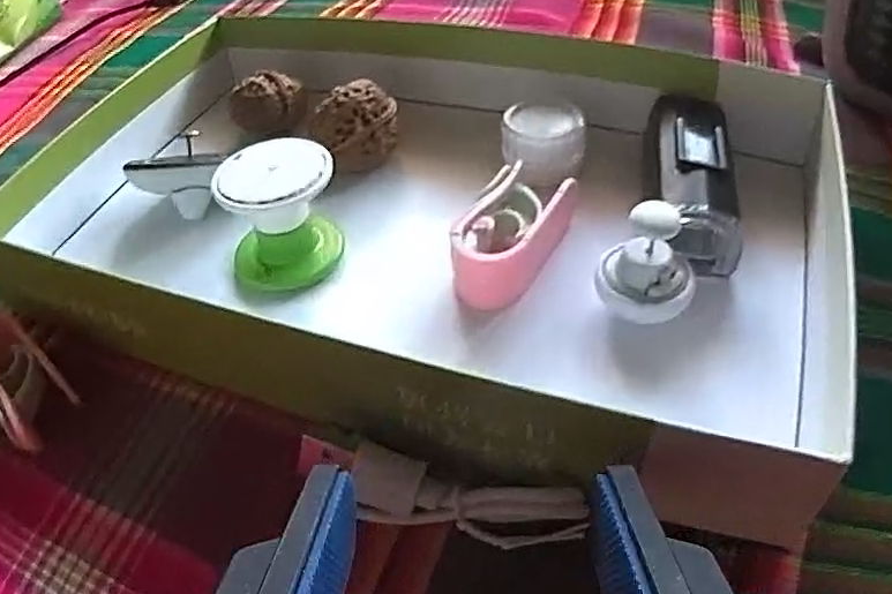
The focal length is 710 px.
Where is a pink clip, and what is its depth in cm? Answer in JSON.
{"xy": [506, 238], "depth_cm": 19.4}
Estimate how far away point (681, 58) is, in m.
0.215
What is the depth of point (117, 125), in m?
0.233
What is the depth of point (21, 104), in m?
0.318
